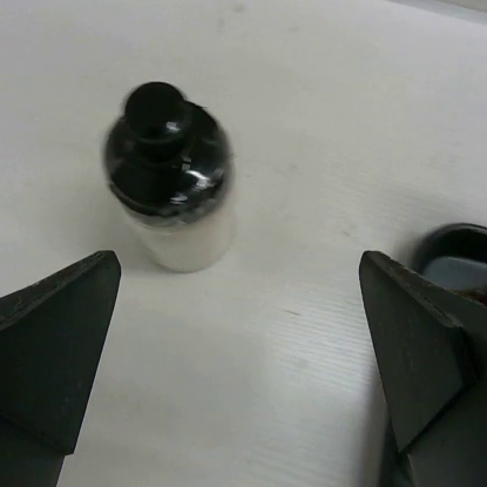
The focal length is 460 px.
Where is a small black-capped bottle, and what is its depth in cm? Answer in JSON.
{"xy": [168, 151], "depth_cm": 17.8}
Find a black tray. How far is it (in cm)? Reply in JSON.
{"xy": [460, 257], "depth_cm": 30.5}
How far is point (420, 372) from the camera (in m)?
0.098
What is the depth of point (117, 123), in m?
0.202
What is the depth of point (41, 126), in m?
0.323
